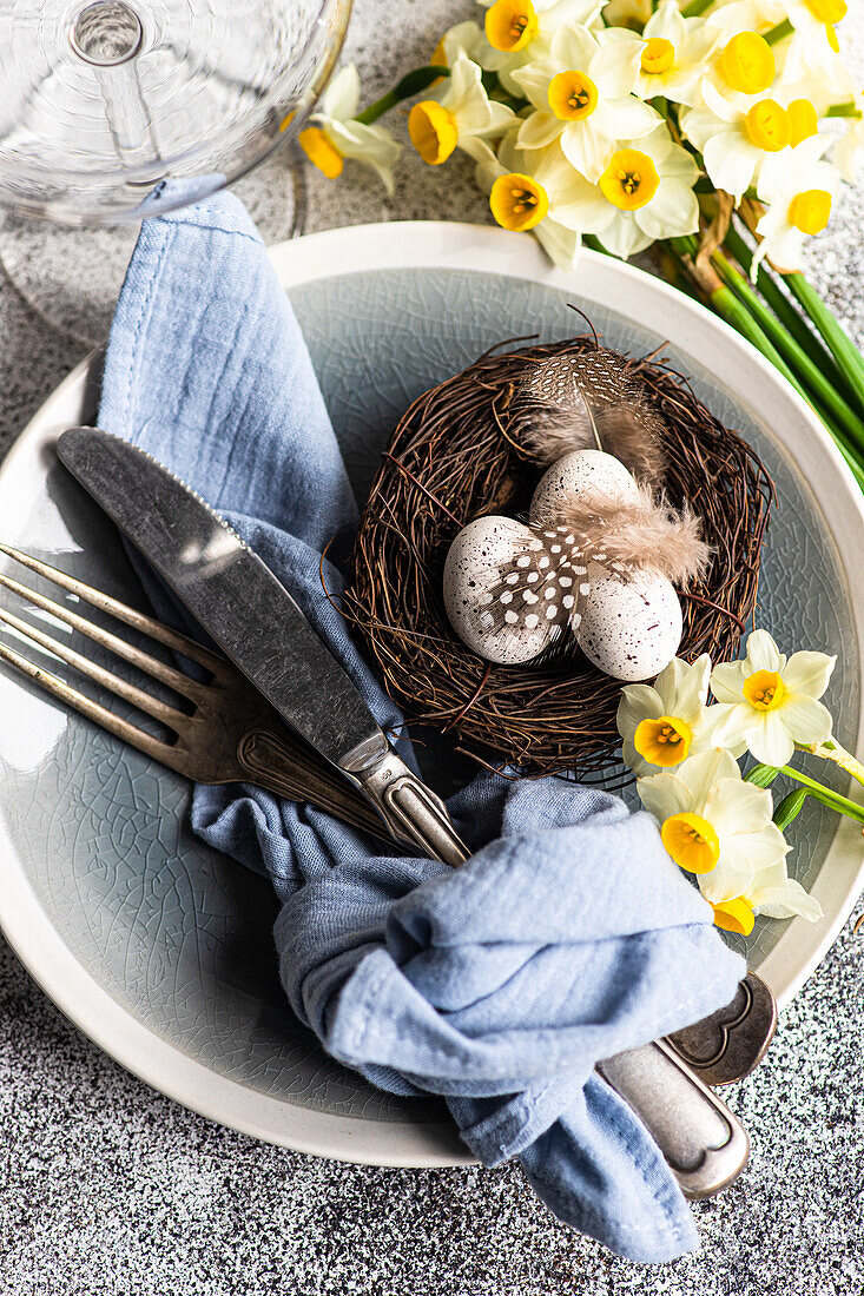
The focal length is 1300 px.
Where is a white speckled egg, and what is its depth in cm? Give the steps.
Position in the image: (476, 588)
Edge pixels: (475, 518), (502, 665)
Size in pixels = √((502 − 475)² + (665 − 518)²) = 149 px
Real size ≈ 3.4 cm
Depth = focal length × real size / size in pixels = 1300 × 3.4 / 149 = 29.7 cm
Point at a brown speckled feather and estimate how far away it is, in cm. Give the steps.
Position in the image: (591, 412)
Edge pixels: (521, 383), (661, 443)
Size in pixels = √((661 − 521)² + (443 − 383)²) = 152 px
Real size ≈ 3.7 cm
Depth = focal length × real size / size in pixels = 1300 × 3.7 / 152 = 31.6 cm
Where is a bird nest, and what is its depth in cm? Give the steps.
Position in the image: (501, 476)
Edge pixels: (381, 666), (734, 432)
Size in pixels = √((734 − 381)² + (666 − 432)²) = 424 px
Real size ≈ 9.9 cm
Depth = focal length × real size / size in pixels = 1300 × 9.9 / 424 = 30.4 cm
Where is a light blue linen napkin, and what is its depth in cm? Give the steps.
Position in the image: (357, 910)
Edge pixels: (139, 242), (645, 1260)
Size in pixels = √((645 − 139)² + (1260 − 242)²) = 1137 px
Real size ≈ 24.0 cm
Depth = focal length × real size / size in pixels = 1300 × 24.0 / 1137 = 27.4 cm
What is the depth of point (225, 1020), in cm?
30.4
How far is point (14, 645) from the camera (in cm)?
30.8
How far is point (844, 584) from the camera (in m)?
0.327
